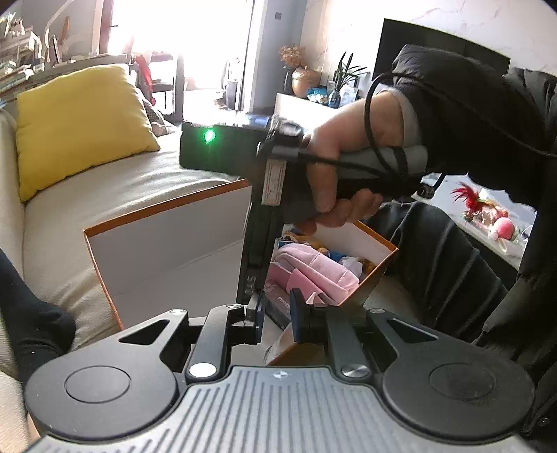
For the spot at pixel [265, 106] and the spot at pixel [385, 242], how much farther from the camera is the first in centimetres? 243.1
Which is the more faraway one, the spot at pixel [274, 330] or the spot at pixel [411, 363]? spot at pixel [274, 330]
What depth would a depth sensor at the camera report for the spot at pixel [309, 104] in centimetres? 237.1
